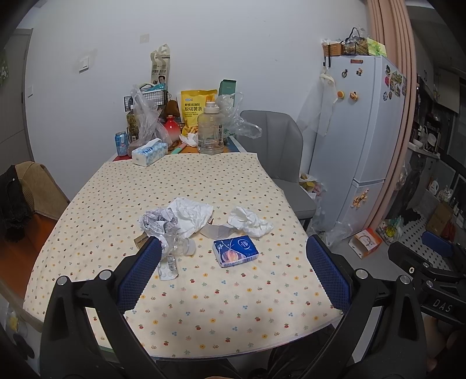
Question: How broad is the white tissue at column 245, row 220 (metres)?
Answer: 0.044 m

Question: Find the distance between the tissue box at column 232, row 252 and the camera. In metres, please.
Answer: 0.318 m

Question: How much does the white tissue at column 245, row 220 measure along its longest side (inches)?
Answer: 3.6 in

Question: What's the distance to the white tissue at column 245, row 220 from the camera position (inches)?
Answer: 15.1 in

